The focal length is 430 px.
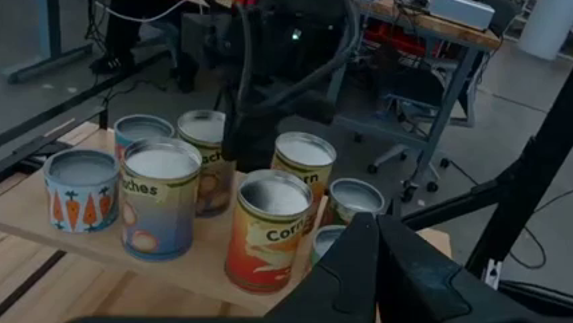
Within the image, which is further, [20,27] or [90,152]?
[20,27]

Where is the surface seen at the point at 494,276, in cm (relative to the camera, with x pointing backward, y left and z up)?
(-59.1, -30.0, -16.7)

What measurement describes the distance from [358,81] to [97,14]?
1.748m

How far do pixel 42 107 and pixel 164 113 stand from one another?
0.613m

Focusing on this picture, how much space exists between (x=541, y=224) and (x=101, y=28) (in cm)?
301.8

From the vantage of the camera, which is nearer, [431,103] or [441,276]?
[441,276]

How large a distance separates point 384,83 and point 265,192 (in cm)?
212.5

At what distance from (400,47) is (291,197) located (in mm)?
2848

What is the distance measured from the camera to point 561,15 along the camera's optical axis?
472.3 cm

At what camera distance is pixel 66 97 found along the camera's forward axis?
2.643m

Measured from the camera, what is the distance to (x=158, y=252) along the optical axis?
416mm

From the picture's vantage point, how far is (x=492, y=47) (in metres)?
1.895

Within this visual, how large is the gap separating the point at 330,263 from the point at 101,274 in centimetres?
58.3

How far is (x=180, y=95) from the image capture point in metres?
2.917

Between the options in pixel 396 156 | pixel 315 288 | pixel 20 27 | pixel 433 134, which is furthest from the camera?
pixel 20 27

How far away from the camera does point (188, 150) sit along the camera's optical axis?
41.3cm

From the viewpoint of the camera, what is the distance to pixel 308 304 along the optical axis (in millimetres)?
62

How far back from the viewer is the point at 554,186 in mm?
2897

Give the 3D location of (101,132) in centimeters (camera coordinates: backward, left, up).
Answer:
(-60.0, 23.9, 3.8)

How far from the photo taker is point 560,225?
97.81 inches

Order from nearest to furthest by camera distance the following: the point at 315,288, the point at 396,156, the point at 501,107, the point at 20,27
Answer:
the point at 315,288, the point at 396,156, the point at 20,27, the point at 501,107

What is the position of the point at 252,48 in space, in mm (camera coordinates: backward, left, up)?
(-366, 27, 93)

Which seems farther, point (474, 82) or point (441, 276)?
point (474, 82)
